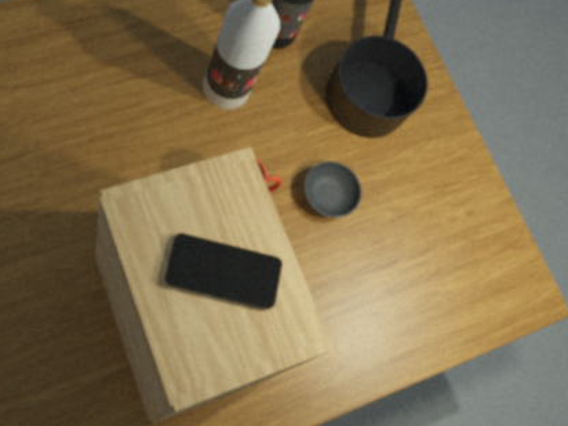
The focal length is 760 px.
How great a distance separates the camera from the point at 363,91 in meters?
1.473

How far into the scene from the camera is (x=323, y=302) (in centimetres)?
132.8

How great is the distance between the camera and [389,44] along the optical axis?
143.2cm

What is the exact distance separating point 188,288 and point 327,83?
0.634 meters

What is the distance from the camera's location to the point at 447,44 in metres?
2.313

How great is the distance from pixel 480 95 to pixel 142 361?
61.26 inches

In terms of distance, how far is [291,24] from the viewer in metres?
1.376

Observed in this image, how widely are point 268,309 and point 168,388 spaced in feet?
0.516

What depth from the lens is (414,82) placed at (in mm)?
1450

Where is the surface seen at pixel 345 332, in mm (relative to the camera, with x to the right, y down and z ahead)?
(103, 203, 1321)

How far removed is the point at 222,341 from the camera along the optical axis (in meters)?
0.954

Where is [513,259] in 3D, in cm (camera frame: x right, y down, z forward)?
(42.2, 8.5, 144.5)

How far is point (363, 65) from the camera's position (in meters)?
1.491

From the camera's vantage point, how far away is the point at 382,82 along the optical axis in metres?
1.490

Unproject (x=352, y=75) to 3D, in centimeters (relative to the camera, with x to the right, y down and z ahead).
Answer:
(13.2, -26.7, 147.8)
